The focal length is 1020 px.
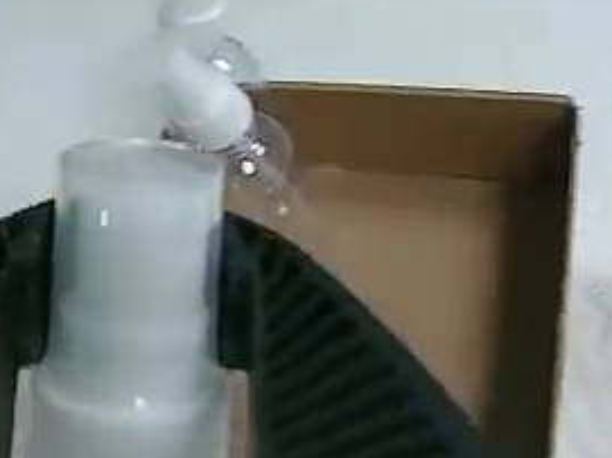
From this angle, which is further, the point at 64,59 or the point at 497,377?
the point at 64,59

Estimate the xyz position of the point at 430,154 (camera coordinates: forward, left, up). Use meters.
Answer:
(0.420, -0.050, 0.030)

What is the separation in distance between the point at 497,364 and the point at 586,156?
0.101 metres

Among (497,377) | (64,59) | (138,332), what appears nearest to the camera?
(138,332)

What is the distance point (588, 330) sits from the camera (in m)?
0.391

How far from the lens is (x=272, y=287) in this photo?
124mm

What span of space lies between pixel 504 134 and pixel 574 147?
3.2 centimetres

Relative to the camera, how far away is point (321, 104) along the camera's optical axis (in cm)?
40.7

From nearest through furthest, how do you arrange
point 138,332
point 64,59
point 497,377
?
point 138,332 → point 497,377 → point 64,59

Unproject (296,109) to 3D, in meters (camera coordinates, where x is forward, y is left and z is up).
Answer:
(0.414, 0.003, 0.048)

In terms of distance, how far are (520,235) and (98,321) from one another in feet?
0.987

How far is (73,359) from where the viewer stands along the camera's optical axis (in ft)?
0.434

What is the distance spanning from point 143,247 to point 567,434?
275 millimetres

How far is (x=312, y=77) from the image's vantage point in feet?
1.593

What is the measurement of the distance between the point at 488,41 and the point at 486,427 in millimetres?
185

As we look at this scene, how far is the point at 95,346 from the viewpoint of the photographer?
0.430 feet

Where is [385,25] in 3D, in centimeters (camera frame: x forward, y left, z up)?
(49.3, -3.9, 9.8)

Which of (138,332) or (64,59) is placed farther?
(64,59)

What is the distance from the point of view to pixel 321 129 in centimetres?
42.3

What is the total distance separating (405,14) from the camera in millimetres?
494

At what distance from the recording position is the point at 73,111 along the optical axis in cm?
50.4
